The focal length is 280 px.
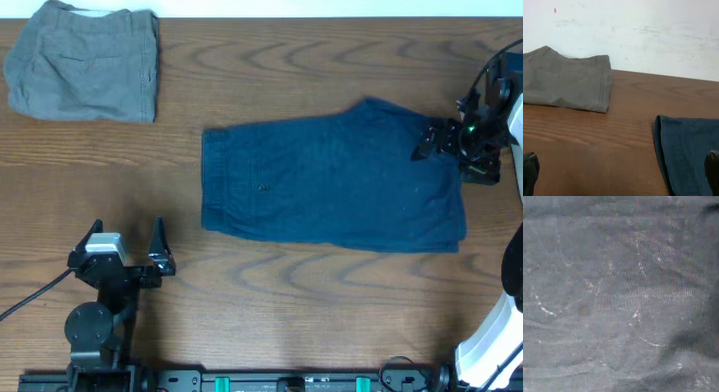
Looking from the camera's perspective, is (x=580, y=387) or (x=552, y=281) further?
(x=580, y=387)

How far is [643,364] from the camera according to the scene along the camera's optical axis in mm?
191

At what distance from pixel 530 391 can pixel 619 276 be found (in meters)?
0.145

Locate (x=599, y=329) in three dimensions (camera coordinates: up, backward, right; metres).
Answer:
(-0.024, -0.186, -0.014)

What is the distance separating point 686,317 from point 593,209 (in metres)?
0.082

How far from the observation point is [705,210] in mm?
133

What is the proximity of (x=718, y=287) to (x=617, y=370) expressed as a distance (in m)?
0.095

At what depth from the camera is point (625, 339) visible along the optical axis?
0.184 m

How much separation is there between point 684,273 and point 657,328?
0.135 ft

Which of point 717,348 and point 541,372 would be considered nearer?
point 717,348

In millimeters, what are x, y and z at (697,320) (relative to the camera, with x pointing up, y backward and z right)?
(-16, -163, 45)

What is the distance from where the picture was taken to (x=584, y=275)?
168 mm

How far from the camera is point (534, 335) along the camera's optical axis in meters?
0.205

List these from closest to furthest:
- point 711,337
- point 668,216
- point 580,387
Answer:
1. point 668,216
2. point 711,337
3. point 580,387

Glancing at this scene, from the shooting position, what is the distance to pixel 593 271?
0.165 m

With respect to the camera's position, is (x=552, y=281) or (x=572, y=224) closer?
(x=572, y=224)

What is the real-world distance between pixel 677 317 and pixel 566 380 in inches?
4.29

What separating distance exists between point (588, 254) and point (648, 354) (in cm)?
7.7

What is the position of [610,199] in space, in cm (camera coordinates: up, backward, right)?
(4.9, -14.2, -0.5)

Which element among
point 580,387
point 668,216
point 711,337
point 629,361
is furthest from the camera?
point 580,387

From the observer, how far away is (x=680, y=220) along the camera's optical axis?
0.138 metres

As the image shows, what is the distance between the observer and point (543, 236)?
162 mm

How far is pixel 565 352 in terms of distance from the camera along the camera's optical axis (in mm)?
205
